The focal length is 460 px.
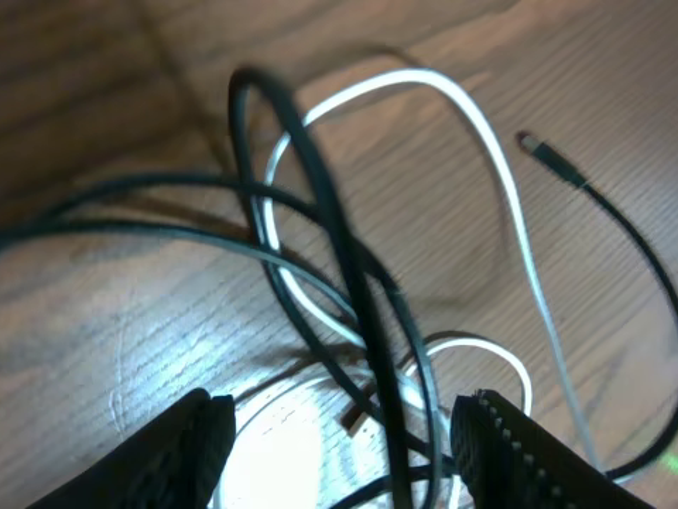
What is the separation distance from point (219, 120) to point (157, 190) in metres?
0.030

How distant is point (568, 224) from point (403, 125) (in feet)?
0.359

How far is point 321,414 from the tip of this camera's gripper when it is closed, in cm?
9.4

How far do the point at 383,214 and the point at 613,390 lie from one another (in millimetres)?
195

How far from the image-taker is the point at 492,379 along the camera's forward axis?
22.3 centimetres

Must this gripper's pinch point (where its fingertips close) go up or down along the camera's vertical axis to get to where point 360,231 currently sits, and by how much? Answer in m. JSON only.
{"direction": "up", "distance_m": 0.043}

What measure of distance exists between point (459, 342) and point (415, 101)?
0.352 ft

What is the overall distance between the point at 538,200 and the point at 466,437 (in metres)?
0.156

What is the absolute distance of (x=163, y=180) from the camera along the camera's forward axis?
0.475ft

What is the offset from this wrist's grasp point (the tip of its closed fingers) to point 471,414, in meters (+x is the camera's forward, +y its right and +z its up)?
(-0.001, 0.027, 0.001)

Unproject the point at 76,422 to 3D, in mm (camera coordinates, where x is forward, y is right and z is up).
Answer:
(145, -83, -53)

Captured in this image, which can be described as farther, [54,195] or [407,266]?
[407,266]

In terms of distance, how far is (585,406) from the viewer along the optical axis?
0.259 m

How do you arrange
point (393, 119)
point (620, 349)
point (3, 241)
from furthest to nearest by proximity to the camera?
point (620, 349), point (393, 119), point (3, 241)

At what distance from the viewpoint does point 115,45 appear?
0.135m

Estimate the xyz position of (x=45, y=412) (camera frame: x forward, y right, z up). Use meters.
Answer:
(0.141, -0.090, -0.049)

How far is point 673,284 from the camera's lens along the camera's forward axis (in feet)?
0.918

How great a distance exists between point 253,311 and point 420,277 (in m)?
0.072

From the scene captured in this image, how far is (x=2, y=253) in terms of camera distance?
13.0cm

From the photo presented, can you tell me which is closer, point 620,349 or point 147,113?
point 147,113

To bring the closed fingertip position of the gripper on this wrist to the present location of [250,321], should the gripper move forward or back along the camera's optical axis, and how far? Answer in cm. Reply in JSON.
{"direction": "forward", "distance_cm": 7.0}

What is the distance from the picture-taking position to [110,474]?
0.061 metres

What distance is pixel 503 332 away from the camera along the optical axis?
0.221 metres

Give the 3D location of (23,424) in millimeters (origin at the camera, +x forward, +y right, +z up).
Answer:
(139, -96, -52)

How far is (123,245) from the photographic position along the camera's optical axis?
14.4 cm

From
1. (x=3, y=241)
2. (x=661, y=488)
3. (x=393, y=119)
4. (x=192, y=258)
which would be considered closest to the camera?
(x=3, y=241)

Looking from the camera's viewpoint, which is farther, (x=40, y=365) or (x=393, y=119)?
(x=393, y=119)
